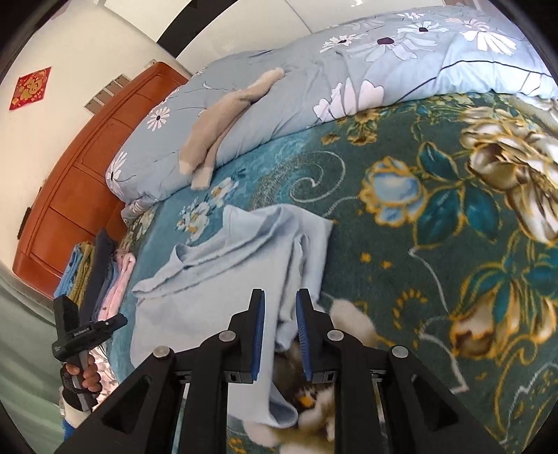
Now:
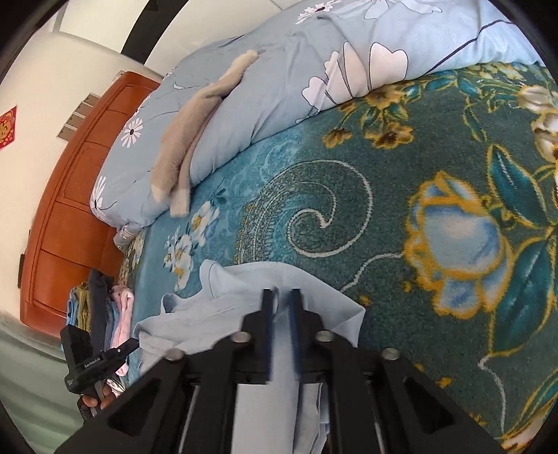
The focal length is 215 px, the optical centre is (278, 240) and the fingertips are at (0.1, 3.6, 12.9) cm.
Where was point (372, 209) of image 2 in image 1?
[344, 175]
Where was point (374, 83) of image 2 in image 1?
[360, 107]
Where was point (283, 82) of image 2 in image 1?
[301, 99]
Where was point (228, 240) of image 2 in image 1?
[244, 200]
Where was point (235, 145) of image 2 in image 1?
[259, 139]
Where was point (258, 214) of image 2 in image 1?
[270, 182]
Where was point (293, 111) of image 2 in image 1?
[305, 120]
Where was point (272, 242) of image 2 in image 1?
[278, 197]
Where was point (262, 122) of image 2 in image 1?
[281, 125]
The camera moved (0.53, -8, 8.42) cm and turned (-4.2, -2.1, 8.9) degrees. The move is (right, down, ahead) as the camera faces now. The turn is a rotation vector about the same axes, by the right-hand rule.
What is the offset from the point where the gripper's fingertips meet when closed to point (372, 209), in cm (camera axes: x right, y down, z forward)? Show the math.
Same point in image 1: (344, 175)
Lens distortion: too large to triangulate
Depth ≈ 13.5 cm
Right of the camera ≈ 6.4 cm
Down from the camera ≈ -2.1 cm
From the fingertips = (right, down, depth) - fingertips = (6.4, -2.1, 13.5) - (0.1, 3.6, 12.9) = (6.3, -5.7, 0.6) cm
Between the fingers? no
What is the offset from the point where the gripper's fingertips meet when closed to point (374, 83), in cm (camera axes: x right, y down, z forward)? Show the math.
Same point in image 1: (360, 107)
Lens distortion: too large to triangulate
Depth ≈ 14.5 cm
Right of the camera ≈ 8.9 cm
Down from the camera ≈ -14.6 cm
From the fingertips = (right, down, depth) - fingertips = (8.9, -14.6, 14.5) - (0.1, 3.6, 12.9) = (8.8, -18.2, 1.6) cm
Between the fingers? no
